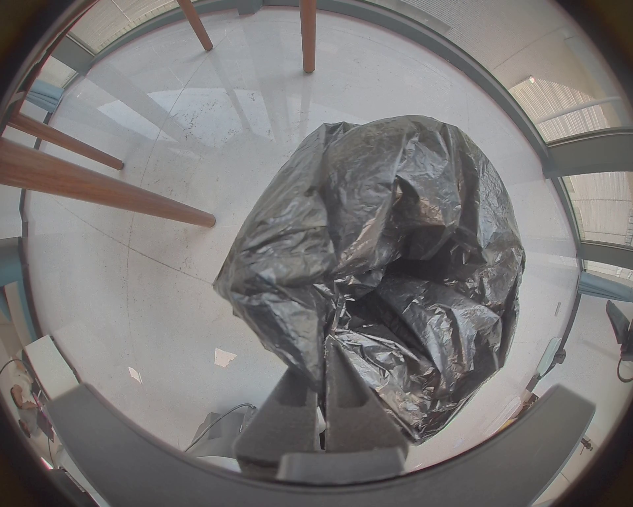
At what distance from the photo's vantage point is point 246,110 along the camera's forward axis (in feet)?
1.07

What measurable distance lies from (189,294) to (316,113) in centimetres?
53.3

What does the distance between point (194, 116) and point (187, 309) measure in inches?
19.60

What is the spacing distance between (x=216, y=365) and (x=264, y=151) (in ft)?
1.85

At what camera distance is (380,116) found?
0.35 m

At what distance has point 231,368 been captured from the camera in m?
0.39

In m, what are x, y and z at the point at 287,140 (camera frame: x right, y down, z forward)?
(-0.065, -0.260, 0.348)

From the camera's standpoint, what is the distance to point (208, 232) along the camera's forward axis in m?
0.35

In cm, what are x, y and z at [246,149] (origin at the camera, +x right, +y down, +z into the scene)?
(-16.0, -24.0, 34.3)

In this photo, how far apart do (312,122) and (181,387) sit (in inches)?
33.74

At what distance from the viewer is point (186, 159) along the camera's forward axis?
0.33m

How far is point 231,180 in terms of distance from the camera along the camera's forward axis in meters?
0.35

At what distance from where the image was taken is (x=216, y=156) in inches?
13.22

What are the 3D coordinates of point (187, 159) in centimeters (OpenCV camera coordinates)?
(-31.2, -22.9, 32.6)

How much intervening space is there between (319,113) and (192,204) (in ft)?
1.22

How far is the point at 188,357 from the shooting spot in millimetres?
369

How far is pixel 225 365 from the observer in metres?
0.38

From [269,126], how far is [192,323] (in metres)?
0.52
